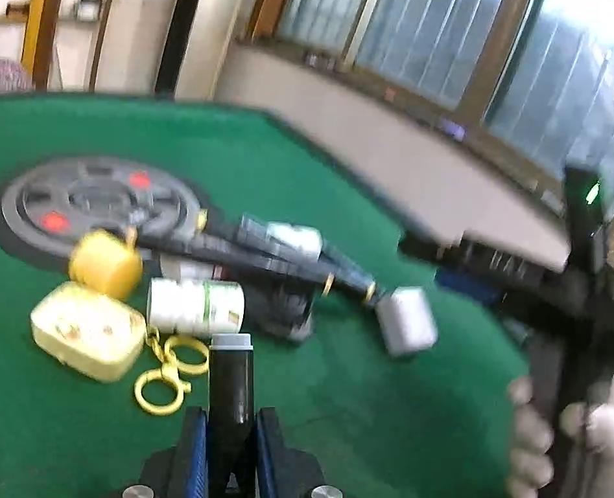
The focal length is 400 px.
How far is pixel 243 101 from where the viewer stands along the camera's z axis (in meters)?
2.004

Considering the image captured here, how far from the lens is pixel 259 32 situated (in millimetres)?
1933

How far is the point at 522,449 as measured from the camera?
187 mm

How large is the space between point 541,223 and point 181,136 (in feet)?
3.247

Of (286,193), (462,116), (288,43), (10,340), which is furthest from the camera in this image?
(288,43)

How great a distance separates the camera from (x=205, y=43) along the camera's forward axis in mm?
1779

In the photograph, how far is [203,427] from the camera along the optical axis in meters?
0.097

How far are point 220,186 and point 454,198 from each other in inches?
37.78

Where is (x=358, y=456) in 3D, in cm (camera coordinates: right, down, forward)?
(3.8, 13.0, 22.9)

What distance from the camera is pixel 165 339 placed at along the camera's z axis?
9.24 inches

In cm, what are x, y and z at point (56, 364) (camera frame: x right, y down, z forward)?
(-14.6, 6.6, 19.4)

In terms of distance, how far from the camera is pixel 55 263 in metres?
0.260

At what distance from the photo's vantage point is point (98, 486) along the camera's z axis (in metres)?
0.148

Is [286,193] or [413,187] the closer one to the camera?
[286,193]

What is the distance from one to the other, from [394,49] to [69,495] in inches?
69.73

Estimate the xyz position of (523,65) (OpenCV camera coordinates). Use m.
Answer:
(0.772, -0.655, 1.129)

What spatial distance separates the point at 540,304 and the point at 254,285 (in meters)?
0.187

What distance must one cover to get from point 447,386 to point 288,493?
288 mm

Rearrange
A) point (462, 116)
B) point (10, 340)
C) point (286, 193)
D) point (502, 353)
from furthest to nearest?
point (462, 116) > point (286, 193) > point (502, 353) > point (10, 340)

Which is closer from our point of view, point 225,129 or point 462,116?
point 225,129

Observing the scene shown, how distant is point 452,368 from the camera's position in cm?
34.5

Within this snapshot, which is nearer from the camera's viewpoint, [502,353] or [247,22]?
[502,353]

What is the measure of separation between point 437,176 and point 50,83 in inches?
76.51
